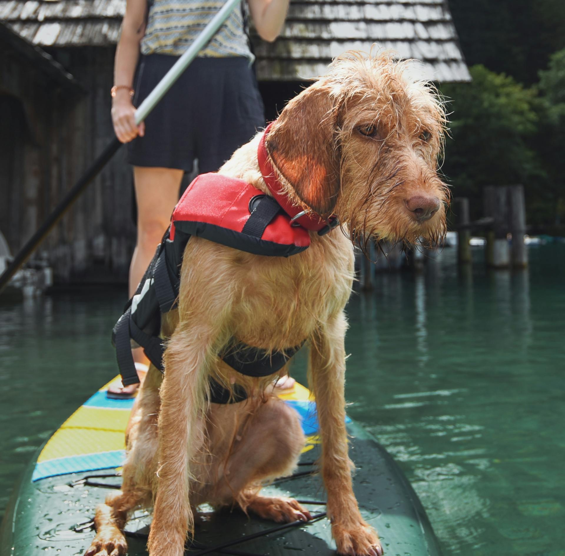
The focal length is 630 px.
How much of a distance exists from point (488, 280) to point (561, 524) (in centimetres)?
933

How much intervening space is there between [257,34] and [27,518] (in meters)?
8.18

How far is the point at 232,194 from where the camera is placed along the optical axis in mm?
1606

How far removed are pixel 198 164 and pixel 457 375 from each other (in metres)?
2.49

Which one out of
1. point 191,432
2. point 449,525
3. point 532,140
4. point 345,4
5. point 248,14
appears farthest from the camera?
point 532,140

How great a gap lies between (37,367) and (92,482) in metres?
2.95

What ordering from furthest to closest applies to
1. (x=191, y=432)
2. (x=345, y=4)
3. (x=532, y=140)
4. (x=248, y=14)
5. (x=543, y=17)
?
(x=543, y=17)
(x=532, y=140)
(x=345, y=4)
(x=248, y=14)
(x=191, y=432)

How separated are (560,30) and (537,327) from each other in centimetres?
3613

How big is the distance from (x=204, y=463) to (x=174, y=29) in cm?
196

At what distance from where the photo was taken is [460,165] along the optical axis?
89.5 feet

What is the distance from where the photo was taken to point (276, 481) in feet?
7.07

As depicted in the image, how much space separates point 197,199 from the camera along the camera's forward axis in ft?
5.33

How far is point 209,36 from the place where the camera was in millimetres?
2650

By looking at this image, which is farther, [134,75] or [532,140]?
[532,140]

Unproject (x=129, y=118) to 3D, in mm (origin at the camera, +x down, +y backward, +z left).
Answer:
(-696, -2777, 668)

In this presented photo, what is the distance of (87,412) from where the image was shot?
105 inches

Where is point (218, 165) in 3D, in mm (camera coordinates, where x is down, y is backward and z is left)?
(-500, -2816, 284)

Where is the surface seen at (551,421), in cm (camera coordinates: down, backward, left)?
(75, -332, -141)

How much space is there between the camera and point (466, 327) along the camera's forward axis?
6297 millimetres

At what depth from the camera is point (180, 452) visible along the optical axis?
5.25ft

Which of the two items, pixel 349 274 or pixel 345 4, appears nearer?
pixel 349 274

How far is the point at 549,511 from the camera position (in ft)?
7.49

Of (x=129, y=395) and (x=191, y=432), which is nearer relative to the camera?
(x=191, y=432)
